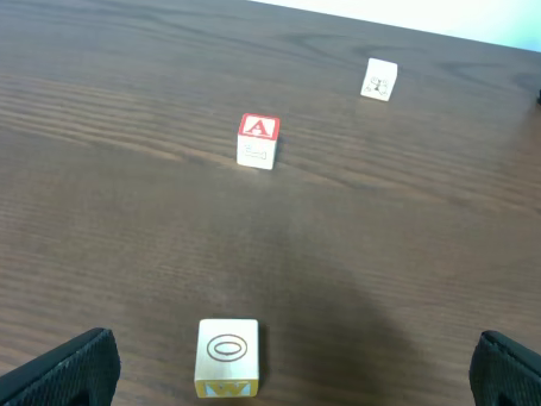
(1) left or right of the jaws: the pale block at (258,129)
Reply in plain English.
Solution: Easy: left.
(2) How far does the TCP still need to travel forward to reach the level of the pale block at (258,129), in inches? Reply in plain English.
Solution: Estimated 8.9 in.
